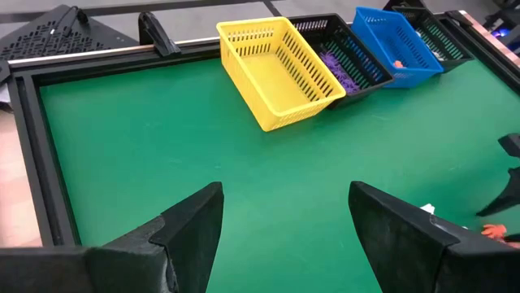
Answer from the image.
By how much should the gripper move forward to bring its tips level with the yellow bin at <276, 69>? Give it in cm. I'd say 30.0 centimeters.
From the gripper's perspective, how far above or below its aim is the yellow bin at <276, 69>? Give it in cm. It's 3.3 centimeters up.
